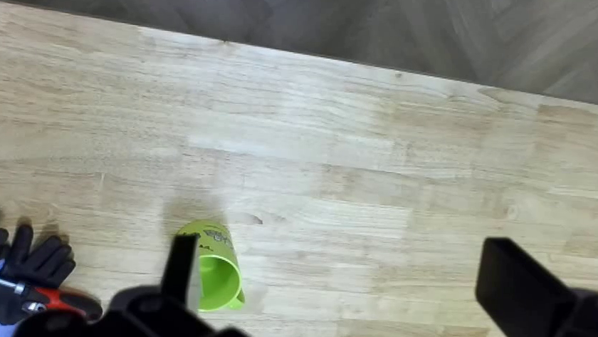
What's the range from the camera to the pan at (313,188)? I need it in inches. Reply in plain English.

I don't see a pan.

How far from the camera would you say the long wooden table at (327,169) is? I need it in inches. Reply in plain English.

About 28.7 inches.

